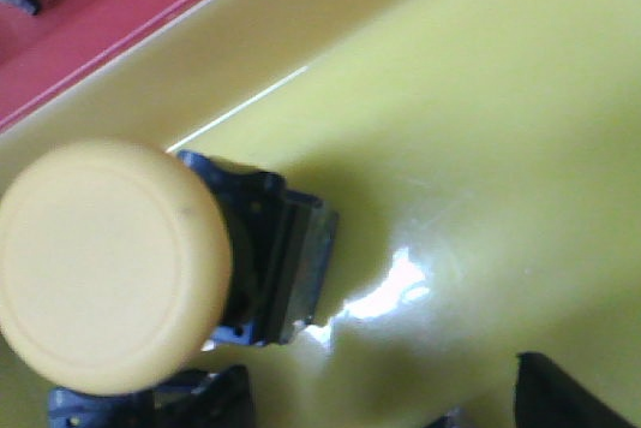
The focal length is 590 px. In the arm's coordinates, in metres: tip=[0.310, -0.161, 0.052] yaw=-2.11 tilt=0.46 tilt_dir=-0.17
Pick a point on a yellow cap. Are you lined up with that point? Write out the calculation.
Yellow cap: at (114, 245)
Going straight down, the gripper lands at: (420, 376)
Offset right in the picture ≈ -0.035 m
Offset up in the picture ≈ 0.031 m
Picture right, in the arm's axes = (cos(yaw), sin(yaw)) = (cos(-2.11), sin(-2.11)) = (-0.513, -0.858)
Picture up, in the arm's axes = (-sin(yaw), cos(yaw)) = (0.858, -0.513)
Move = offset right · picture right + offset up · picture up = -0.035 · (-0.513, -0.858) + 0.031 · (0.858, -0.513) = (0.045, 0.014) m
New position = tip + move = (0.310, -0.161) + (0.045, 0.014) = (0.355, -0.147) m
Length of the move = √(0.045² + 0.014²) = 0.047 m
Lined up (within 0.02 m)? 0.047 ≥ 0.02, so no
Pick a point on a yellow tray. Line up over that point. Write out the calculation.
Yellow tray: at (533, 144)
Going straight down, the gripper lands at: (420, 376)
Offset right in the picture ≈ 0.031 m
Offset up in the picture ≈ 0.059 m
Picture right, in the arm's axes = (cos(yaw), sin(yaw)) = (cos(-2.11), sin(-2.11)) = (-0.513, -0.858)
Picture up, in the arm's axes = (-sin(yaw), cos(yaw)) = (0.858, -0.513)
Move = offset right · picture right + offset up · picture up = 0.031 · (-0.513, -0.858) + 0.059 · (0.858, -0.513) = (0.035, -0.057) m
New position = tip + move = (0.310, -0.161) + (0.035, -0.057) = (0.345, -0.218) m
Length of the move = √(0.035² + (-0.057)²) = 0.067 m
Lined up before moving (within 0.02 m)? 0.067 ≥ 0.02, so no
